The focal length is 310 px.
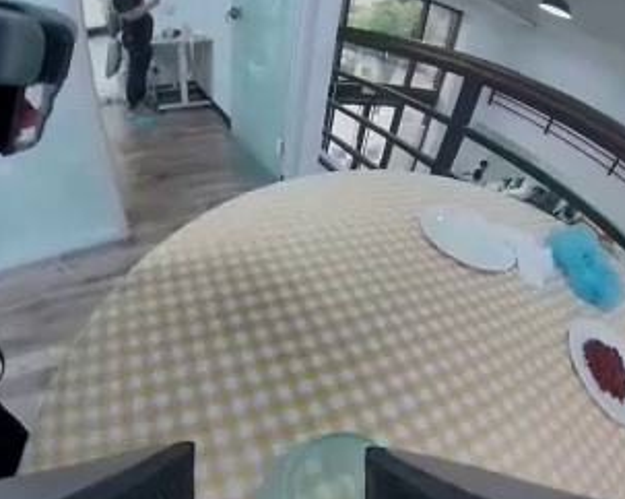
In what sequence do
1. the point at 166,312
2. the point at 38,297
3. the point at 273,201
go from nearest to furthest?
the point at 166,312 → the point at 273,201 → the point at 38,297

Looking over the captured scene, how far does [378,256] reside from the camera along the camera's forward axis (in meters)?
0.392

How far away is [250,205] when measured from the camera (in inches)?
17.70

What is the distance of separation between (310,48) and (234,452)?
1580 mm

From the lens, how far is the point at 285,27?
138.0 cm

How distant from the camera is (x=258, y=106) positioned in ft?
6.119

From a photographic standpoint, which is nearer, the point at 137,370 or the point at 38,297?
the point at 137,370

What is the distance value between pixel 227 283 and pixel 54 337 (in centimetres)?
119.7

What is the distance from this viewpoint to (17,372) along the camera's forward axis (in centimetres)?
83.7

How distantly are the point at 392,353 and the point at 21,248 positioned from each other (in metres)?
1.750

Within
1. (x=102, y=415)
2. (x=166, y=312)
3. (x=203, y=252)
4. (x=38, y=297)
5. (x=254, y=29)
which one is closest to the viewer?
(x=102, y=415)

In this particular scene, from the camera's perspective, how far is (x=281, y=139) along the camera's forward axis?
5.594 ft

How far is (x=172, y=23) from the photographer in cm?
296.6

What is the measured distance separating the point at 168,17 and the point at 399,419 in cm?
413.6

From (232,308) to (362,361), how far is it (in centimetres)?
13.7

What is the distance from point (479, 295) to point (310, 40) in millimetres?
1405

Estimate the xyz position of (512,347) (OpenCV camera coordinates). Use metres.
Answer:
(0.227, 0.102, 0.309)

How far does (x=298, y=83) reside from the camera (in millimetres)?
1446

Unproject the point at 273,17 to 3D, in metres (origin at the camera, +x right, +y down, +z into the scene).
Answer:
(-0.176, -1.202, 1.444)

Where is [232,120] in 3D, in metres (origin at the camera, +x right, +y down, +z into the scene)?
(-0.618, -1.036, 2.377)

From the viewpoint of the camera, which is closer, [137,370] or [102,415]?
[102,415]

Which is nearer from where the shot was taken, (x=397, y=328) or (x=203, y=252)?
(x=397, y=328)

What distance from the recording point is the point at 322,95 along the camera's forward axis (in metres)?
1.520
